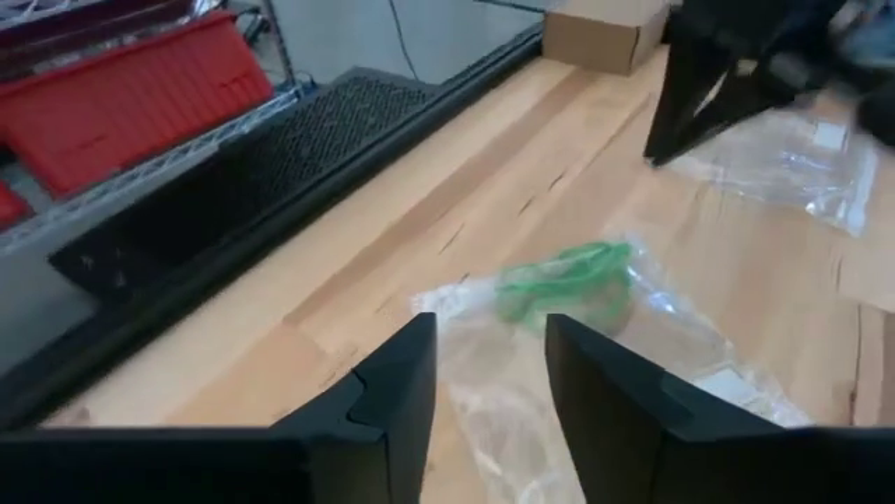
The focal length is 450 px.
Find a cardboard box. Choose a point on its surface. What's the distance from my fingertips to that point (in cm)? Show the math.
Where the fingertips would meet: at (493, 335), depth ≈ 11.0 cm
Cardboard box: at (602, 32), depth ≈ 47.3 cm
Ahead = object depth − fingertip depth = 47.3 − 11.0 = 36.3 cm
Right of the fingertips ≈ 14.9 cm
Down from the fingertips ≈ -25.4 cm
Straight-line distance = √(ahead² + right² + down²) = √(36.3² + 14.9² + (-25.4)²) = 46.7 cm
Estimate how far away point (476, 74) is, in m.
0.471
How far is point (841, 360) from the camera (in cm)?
24.7
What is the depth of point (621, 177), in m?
0.367
